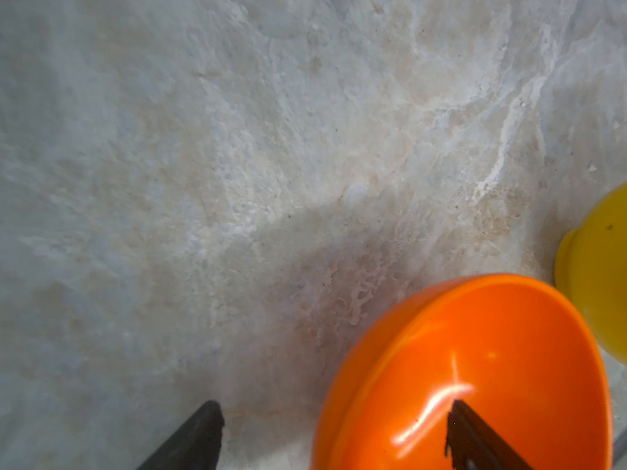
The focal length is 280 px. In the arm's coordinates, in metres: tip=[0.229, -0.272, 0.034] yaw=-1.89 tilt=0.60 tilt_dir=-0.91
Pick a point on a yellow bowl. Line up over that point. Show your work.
Yellow bowl: pixel (616, 276)
Where the gripper would land: (311, 385)
Offset right in the image ≈ 0.134 m
Offset up in the image ≈ 0.041 m
Image right, in the arm's axes = (cos(yaw), sin(yaw)) = (cos(-1.89), sin(-1.89)) = (-0.314, -0.949)
Image up, in the arm's axes = (-sin(yaw), cos(yaw)) = (0.949, -0.314)
Move = offset right * image right + offset up * image up = 0.134 * (-0.314, -0.949) + 0.041 * (0.949, -0.314) = (-0.003, -0.140) m
New position = tip + move = (0.229, -0.272) + (-0.003, -0.140) = (0.226, -0.412) m
Distance to move = sqrt((-0.003)^2 + (-0.140)^2) = 0.140 m
Lined up to begin with (within 0.02 m)? 0.140 >= 0.02, so no
